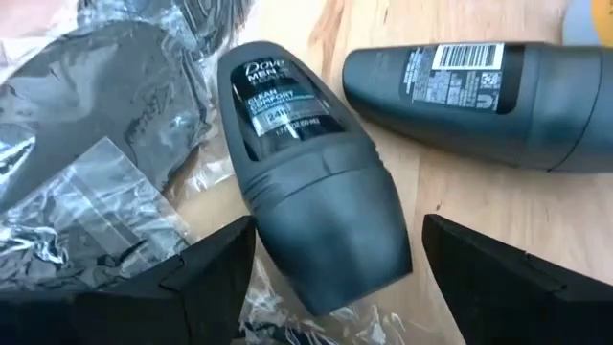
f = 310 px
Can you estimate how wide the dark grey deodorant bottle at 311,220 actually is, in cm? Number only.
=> 4.5
